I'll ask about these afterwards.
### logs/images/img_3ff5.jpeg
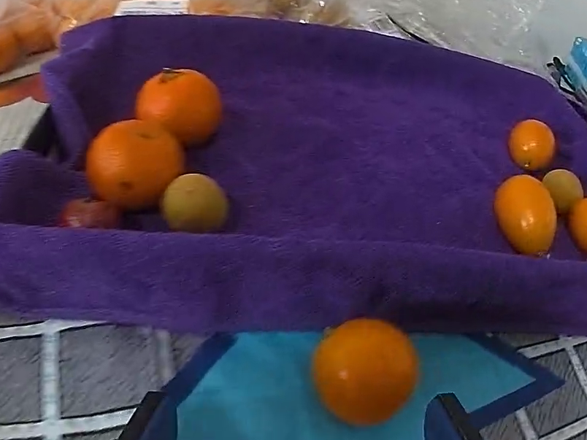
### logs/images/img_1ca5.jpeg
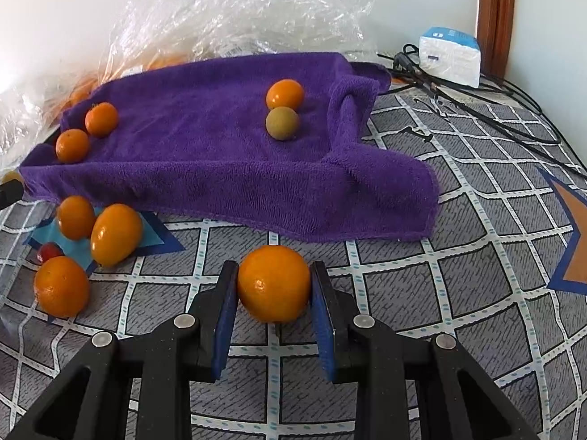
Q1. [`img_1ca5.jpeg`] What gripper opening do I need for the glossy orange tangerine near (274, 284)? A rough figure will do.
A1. 1 inch

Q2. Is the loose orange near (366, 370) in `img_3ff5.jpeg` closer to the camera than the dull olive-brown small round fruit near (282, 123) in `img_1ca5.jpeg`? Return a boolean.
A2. True

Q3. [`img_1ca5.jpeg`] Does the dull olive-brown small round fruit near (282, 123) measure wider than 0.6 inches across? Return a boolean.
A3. True

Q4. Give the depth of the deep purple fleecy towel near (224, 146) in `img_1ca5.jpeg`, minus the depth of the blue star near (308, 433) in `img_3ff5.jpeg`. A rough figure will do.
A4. 3 inches

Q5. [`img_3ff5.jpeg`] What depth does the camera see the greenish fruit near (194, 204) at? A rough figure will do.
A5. 6 inches

